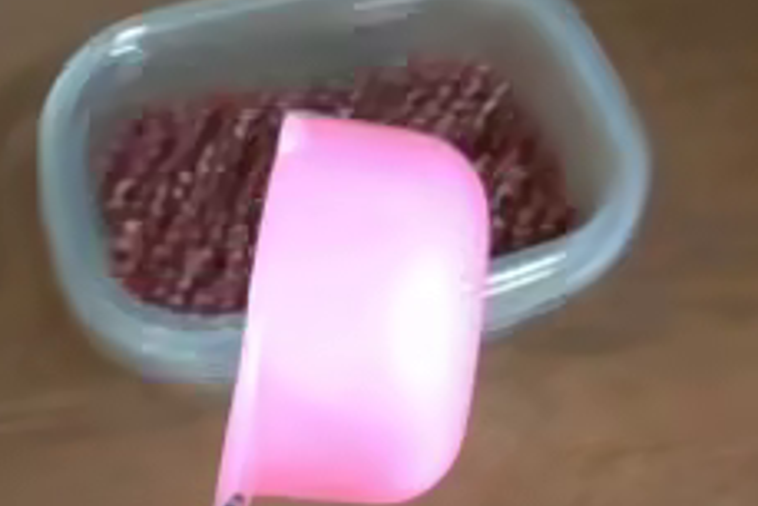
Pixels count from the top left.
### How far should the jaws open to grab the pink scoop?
That'd be about 24mm.

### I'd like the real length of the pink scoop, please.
About 39mm.

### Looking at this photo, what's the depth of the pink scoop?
It's roughly 105mm from the lens.

